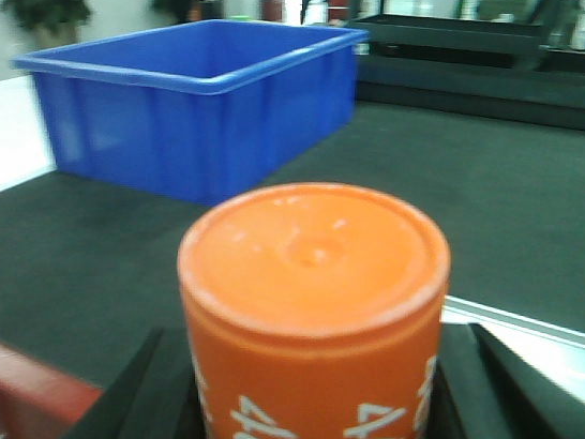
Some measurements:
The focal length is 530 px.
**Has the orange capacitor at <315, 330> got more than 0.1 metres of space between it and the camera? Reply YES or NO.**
NO.

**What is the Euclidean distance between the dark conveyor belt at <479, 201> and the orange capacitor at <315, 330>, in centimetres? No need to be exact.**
70 centimetres.

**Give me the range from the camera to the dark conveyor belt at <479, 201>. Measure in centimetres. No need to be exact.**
73 centimetres.

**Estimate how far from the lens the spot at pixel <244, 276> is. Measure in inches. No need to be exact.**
3 inches.

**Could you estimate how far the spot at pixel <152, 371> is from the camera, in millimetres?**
97 millimetres.

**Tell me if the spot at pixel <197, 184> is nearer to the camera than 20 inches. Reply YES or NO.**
NO.

